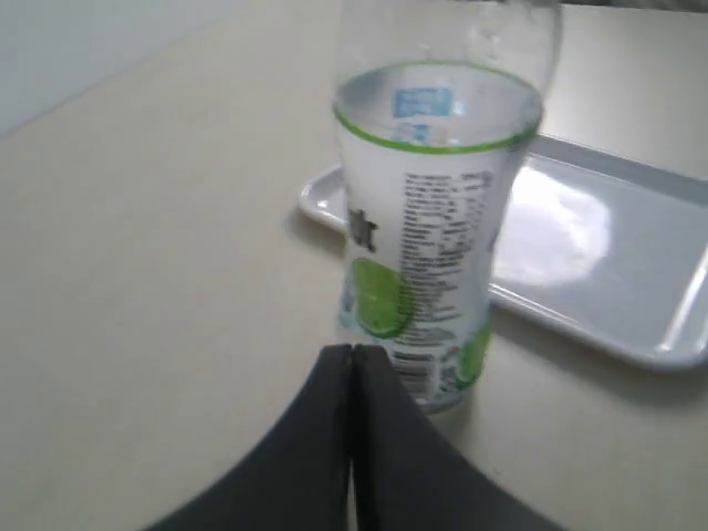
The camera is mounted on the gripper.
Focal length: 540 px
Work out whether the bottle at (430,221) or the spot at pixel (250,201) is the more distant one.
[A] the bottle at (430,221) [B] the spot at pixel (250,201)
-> [B]
